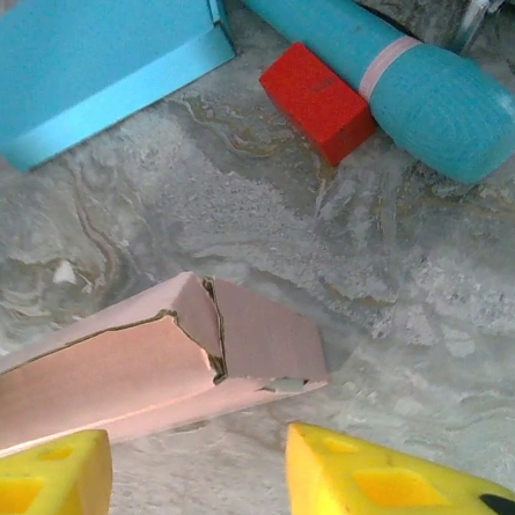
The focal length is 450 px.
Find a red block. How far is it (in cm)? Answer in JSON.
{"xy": [314, 97], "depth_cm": 23.6}
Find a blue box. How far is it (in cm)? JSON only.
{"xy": [74, 64], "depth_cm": 32.8}
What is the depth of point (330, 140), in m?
0.23
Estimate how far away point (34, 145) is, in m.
0.35
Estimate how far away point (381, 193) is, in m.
0.24
